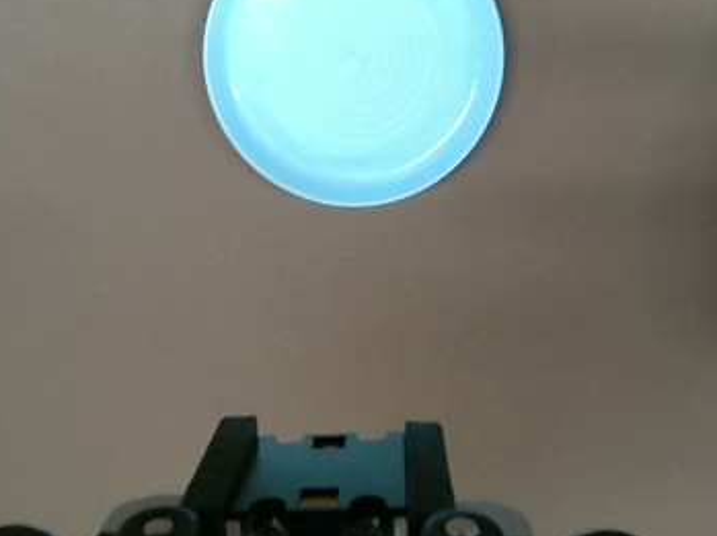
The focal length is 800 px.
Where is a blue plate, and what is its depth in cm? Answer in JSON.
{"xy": [354, 58], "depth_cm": 50.5}
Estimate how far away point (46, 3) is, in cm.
50.9
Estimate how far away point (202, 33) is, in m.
0.510
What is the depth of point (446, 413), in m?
0.570
